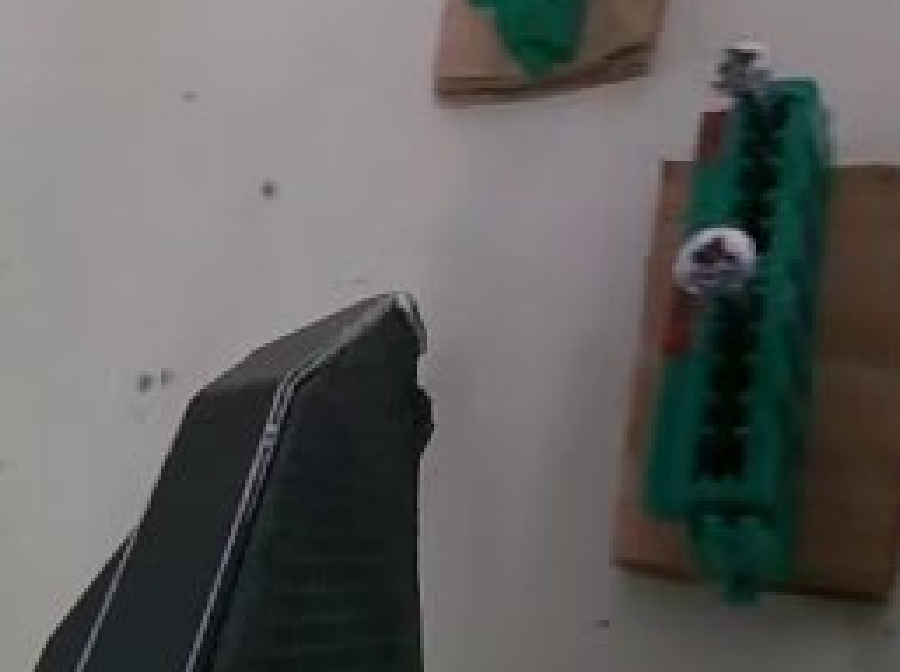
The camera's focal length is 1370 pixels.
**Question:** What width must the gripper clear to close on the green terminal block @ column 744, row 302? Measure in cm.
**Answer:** Around 1.2 centimetres across.

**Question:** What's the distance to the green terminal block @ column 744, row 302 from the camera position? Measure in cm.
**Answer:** Depth: 11.2 centimetres.

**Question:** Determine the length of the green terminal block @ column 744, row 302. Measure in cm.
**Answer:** Best guess, 4.4 centimetres.

